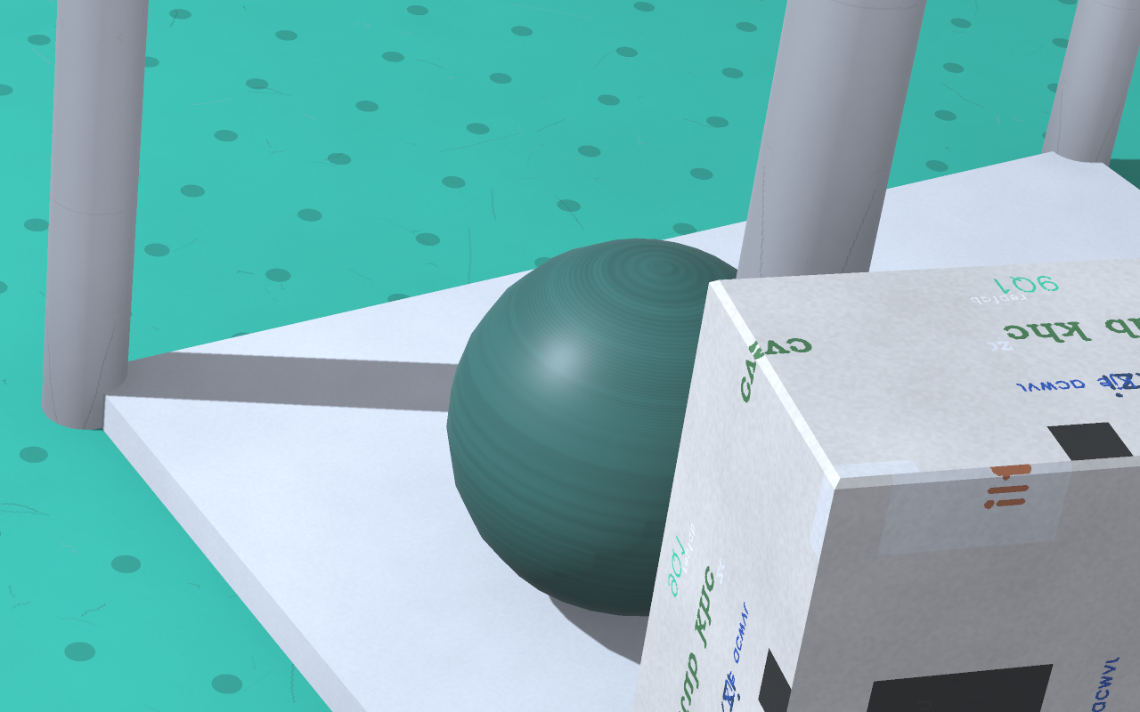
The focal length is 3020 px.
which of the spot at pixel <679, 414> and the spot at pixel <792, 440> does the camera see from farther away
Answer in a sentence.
The spot at pixel <679, 414> is deeper.
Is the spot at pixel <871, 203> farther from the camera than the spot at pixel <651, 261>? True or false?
false
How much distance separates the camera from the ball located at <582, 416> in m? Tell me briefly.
Close to 0.503 m.
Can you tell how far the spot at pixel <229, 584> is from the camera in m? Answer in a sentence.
It's roughly 0.550 m from the lens.
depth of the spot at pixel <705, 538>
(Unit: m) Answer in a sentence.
It's about 0.348 m away.
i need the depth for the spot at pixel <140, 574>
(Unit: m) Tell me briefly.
About 0.549 m.
